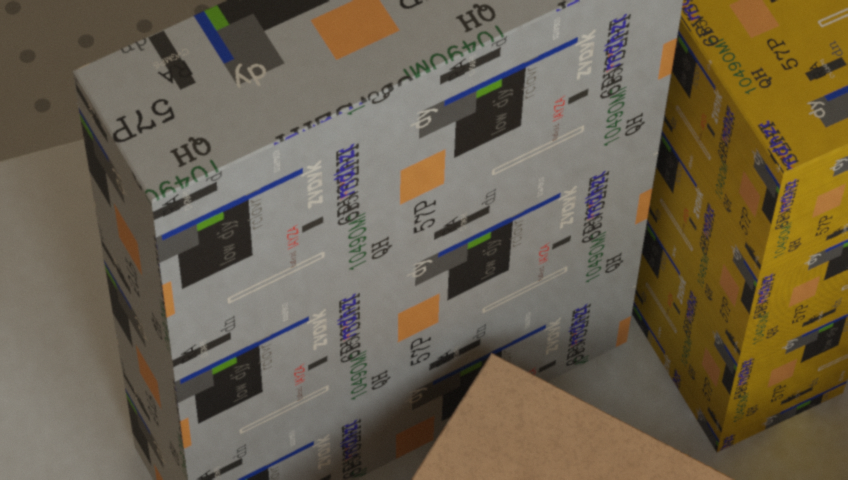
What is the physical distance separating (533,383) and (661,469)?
0.06m

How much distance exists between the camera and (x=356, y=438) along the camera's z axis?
1.20m

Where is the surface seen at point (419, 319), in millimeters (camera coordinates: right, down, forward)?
(-2, 30, 1139)

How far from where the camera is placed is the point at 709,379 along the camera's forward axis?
1212 millimetres

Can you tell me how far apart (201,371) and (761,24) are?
238 millimetres

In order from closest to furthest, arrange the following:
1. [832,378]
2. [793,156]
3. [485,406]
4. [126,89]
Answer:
1. [126,89]
2. [793,156]
3. [485,406]
4. [832,378]

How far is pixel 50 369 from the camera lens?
4.129 ft

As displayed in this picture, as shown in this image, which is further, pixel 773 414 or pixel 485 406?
pixel 773 414

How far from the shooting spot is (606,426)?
115.2cm

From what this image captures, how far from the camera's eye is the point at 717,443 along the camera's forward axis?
4.059 ft

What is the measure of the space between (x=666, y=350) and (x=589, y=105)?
0.690 feet

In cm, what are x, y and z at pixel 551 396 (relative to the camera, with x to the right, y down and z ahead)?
(5.0, 6.1, 115.7)

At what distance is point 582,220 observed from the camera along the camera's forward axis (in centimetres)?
114.4

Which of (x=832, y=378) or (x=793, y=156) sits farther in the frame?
(x=832, y=378)

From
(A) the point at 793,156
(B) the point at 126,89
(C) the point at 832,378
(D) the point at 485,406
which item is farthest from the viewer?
(C) the point at 832,378

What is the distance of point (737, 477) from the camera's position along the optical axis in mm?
1239

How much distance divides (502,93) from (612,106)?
0.220ft

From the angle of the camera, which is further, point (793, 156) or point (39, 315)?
point (39, 315)

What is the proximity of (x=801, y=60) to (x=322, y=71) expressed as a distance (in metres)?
0.19

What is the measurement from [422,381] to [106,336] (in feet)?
0.51

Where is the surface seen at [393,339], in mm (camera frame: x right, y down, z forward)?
(-12, 38, 1142)

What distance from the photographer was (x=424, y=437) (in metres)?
1.24

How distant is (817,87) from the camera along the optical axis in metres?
1.06
